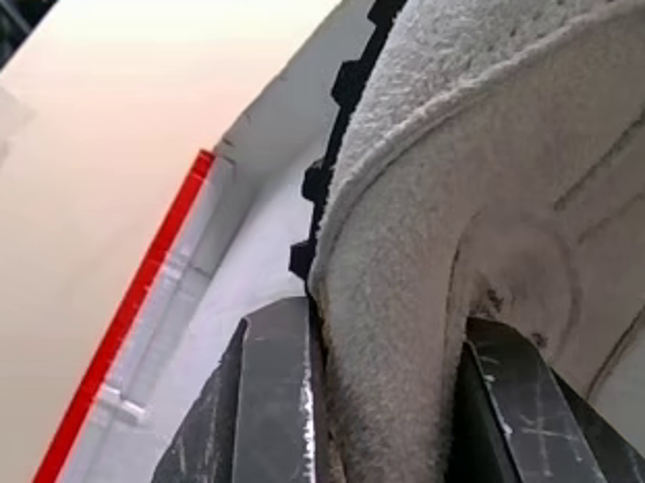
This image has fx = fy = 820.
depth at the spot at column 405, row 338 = 2.9 inches
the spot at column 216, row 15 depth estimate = 16.7 inches
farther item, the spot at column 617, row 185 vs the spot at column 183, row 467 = The spot at column 617, row 185
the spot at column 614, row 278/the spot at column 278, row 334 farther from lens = The spot at column 614, row 278
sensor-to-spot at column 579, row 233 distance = 3.7 inches
